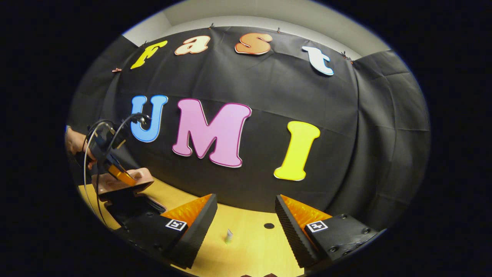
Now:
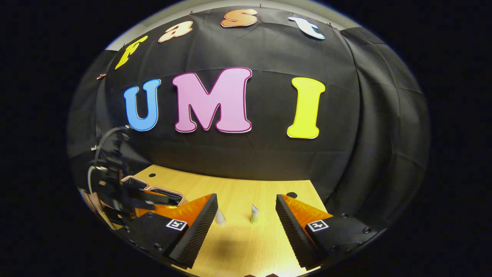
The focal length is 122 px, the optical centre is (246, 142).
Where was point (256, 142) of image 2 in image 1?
[244, 177]
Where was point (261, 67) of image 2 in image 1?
[262, 106]
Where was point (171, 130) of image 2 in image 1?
[168, 149]
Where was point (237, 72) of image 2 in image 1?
[237, 109]
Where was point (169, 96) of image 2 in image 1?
[172, 117]
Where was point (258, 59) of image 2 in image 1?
[260, 96]
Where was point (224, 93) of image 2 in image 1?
[222, 128]
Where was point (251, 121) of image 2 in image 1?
[242, 159]
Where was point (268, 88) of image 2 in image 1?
[263, 129]
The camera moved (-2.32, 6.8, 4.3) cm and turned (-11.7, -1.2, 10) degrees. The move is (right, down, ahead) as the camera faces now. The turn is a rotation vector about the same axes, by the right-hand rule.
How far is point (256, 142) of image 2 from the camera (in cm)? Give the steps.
Same point in image 1: (244, 177)
Lens distortion: too large to triangulate
Depth ≈ 53.8 cm
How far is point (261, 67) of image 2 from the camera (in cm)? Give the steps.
Same point in image 1: (262, 106)
Lens distortion: too large to triangulate
Depth ≈ 40.3 cm
